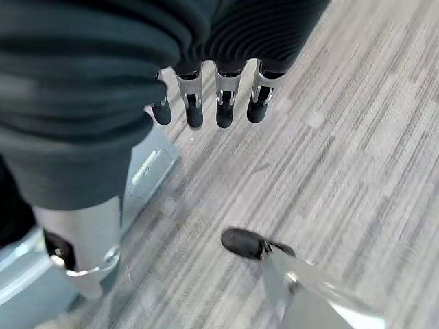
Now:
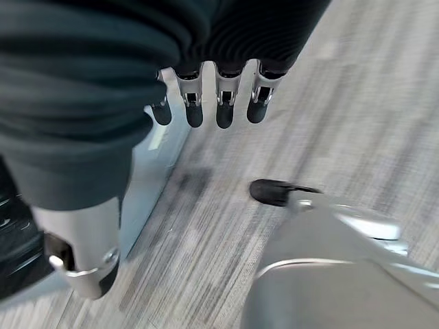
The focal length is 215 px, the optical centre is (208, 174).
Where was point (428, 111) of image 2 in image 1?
[393, 189]
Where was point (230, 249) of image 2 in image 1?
[195, 306]
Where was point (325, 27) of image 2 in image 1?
[310, 99]
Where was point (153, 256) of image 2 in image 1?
[101, 305]
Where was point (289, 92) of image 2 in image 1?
[274, 148]
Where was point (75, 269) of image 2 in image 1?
on the gripper
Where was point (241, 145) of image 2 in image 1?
[223, 191]
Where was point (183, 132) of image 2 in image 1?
[166, 168]
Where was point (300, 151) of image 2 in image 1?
[279, 206]
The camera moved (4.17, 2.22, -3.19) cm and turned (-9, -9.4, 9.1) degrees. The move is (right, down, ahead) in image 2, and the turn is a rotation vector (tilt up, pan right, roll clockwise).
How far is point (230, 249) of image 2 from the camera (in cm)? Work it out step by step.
In image 1: (195, 306)
Lens distortion: small
Without the rotation = (195, 306) rotated by (9, 9.4, -9.1) degrees = (247, 262)
Shift in x = 247 - 230 = 17 px
Pixels from centre = 247 - 208 = 39 px
Depth = (focal length * move right - pixels from centre * move ahead) / shift = (215 * 4.17 - 39 * (-3.19)) / 17 = (896.55 - (-124.41)) / 17 = 1020.96 / 17 = 60.1 cm
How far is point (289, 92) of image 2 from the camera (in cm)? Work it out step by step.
In image 1: (274, 148)
Lens distortion: small
Without the rotation = (274, 148) rotated by (9, 9.4, -9.1) degrees = (310, 95)
Shift in x = 310 - 289 = 21 px
Pixels from centre = 310 - 208 = 102 px
Depth = (focal length * move right - pixels from centre * move ahead) / shift = (215 * 4.17 - 102 * (-3.19)) / 21 = (896.55 - (-325.38)) / 21 = 1221.93 / 21 = 58.2 cm
